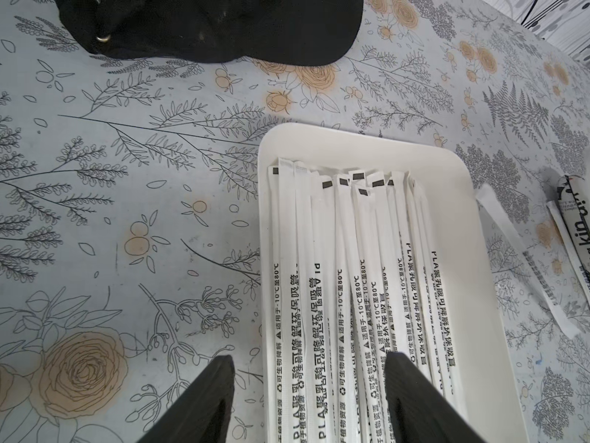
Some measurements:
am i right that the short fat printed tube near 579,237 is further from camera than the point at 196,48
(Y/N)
Y.
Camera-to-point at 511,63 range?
360 millimeters.
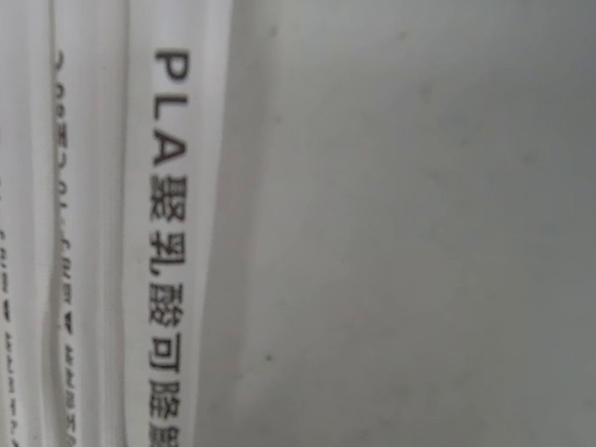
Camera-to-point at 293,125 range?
79 millimeters.
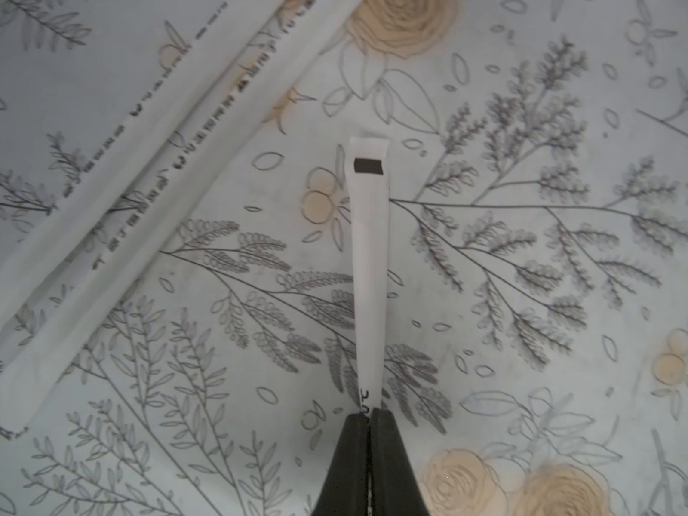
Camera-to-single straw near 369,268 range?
95 millimeters.
